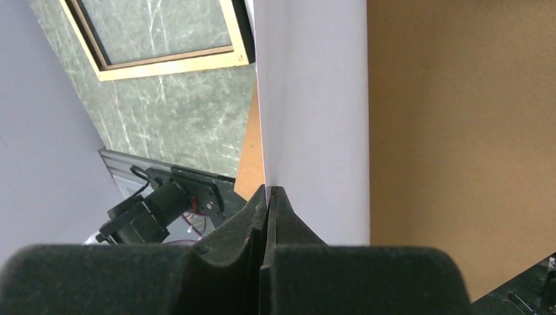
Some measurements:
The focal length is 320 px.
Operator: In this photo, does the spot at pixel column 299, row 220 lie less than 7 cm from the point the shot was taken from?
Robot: No.
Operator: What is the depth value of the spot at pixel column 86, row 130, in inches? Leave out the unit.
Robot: 28
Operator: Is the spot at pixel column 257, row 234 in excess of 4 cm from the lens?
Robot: Yes.
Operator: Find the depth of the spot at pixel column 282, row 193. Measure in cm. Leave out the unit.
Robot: 13
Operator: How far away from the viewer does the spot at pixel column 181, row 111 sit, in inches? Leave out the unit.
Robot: 18
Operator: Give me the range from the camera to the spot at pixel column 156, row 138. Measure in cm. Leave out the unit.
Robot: 55
